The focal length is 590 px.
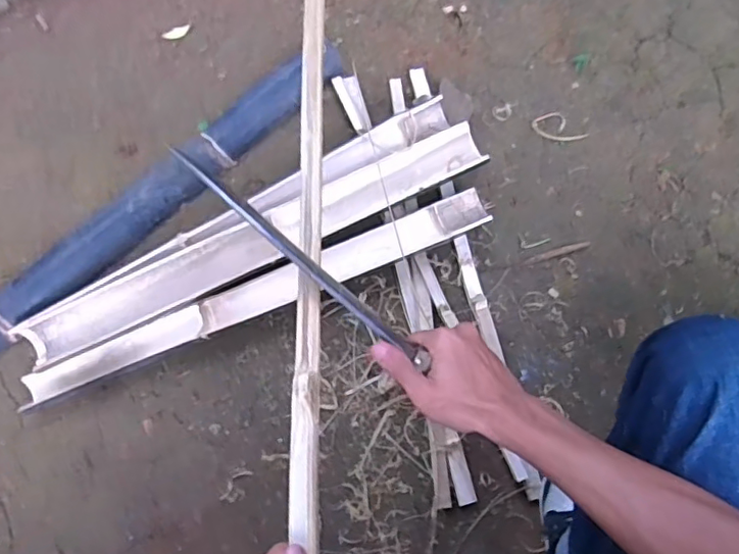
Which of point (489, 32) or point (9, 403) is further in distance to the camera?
point (489, 32)

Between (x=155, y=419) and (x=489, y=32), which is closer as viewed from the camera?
(x=155, y=419)

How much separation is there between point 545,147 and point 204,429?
880mm

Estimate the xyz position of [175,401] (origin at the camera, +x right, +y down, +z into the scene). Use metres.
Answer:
(-0.356, 0.235, 1.147)

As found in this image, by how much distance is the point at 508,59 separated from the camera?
134.3cm

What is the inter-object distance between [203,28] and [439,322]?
944 mm

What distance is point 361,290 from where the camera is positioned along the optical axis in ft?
3.733

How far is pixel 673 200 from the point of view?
3.755 feet

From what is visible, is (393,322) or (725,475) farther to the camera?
(393,322)

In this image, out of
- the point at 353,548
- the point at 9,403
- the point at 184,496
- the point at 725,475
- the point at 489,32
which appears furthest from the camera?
the point at 489,32

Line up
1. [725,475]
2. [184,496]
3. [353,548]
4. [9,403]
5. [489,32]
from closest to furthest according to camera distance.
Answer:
[725,475] → [353,548] → [184,496] → [9,403] → [489,32]

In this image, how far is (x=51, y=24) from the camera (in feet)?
5.164

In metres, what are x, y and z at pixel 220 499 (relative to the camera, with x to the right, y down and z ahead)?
(-0.257, 0.393, 1.063)

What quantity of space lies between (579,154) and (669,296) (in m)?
0.352

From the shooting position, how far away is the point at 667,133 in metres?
1.213

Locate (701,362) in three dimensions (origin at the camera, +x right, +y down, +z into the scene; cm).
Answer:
(23.1, 5.9, 38.5)

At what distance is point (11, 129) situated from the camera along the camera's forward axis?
4.825 ft

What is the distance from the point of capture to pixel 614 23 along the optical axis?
1.337 m

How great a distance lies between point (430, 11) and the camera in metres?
1.424

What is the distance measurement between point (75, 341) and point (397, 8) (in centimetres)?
101.0

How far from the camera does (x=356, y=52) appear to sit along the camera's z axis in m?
1.405

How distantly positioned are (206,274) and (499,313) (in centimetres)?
55.5

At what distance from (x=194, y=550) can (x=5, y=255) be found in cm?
75.0
